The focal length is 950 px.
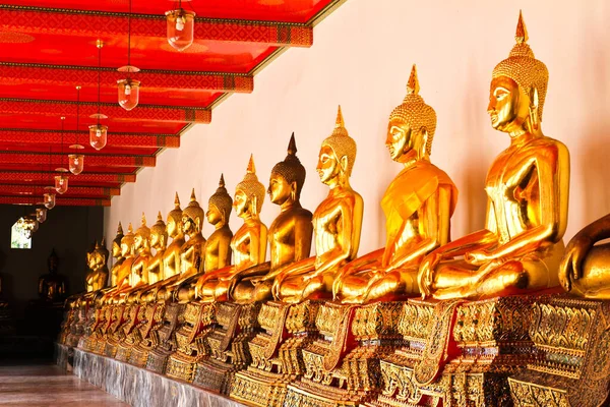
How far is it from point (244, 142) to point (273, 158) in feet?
3.28

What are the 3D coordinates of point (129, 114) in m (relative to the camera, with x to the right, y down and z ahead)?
(-1.97, -1.00, 10.66)

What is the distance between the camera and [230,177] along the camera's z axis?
960 cm

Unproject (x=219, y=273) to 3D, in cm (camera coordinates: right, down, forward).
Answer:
(-66, 53, 726)

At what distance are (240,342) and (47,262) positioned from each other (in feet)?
46.6

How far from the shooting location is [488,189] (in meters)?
4.03

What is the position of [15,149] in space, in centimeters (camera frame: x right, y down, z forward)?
(-415, -78, 1359)

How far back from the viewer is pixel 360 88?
6508 mm

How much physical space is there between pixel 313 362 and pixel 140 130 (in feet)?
25.2

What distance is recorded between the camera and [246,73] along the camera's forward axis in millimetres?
8992

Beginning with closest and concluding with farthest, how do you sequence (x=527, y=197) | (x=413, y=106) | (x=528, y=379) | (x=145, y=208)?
(x=528, y=379)
(x=527, y=197)
(x=413, y=106)
(x=145, y=208)

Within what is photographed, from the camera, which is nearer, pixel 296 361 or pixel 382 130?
pixel 296 361

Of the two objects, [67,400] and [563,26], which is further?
[67,400]

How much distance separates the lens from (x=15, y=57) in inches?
345

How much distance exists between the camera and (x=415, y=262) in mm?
4555

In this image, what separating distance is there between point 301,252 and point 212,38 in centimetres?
208

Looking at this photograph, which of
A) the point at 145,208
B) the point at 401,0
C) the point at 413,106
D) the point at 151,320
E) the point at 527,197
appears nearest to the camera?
the point at 527,197

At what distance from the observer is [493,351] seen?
3420mm

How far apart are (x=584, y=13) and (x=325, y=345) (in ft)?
6.73

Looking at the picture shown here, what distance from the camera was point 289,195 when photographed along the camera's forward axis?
250 inches

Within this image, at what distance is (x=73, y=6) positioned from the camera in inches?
283

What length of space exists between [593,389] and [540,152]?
1223mm

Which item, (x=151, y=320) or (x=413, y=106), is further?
(x=151, y=320)
